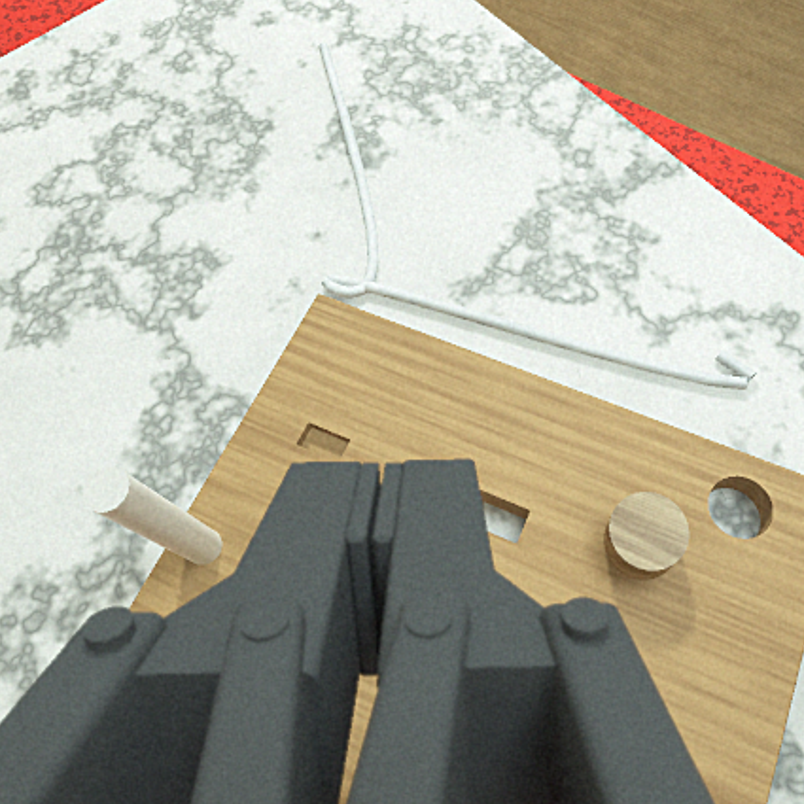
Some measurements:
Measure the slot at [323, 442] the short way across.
0.9 cm

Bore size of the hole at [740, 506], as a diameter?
2.1 cm

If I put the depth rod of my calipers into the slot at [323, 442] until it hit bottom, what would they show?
0.5 cm

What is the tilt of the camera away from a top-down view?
24°

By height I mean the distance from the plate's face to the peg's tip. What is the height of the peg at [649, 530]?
1.6 cm

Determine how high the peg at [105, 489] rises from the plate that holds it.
6.9 cm

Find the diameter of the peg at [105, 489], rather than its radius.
1.2 cm

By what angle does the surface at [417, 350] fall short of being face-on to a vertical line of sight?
0°

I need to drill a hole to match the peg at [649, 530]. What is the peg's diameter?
2.5 cm

